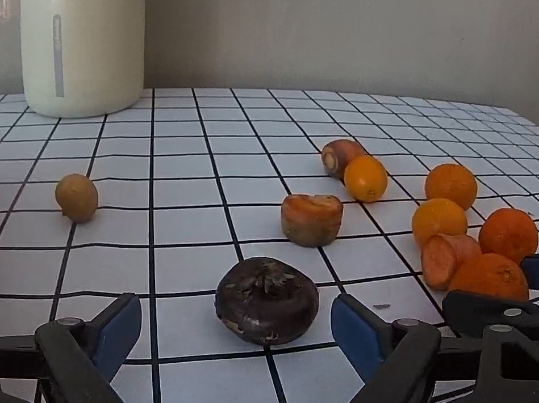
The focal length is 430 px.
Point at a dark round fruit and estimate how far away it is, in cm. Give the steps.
Pixel: (266, 302)
Opposite edges: (221, 280), (311, 324)
Apparent size = √((311 − 221)² + (324 − 280)²) = 100 px
Real size ≈ 4.3 cm
Distance = focal length × real size ÷ apparent size = 430 × 4.3 ÷ 100 = 18.5 cm
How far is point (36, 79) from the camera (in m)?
0.380
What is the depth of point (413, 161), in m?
0.367
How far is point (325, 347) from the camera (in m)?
0.177
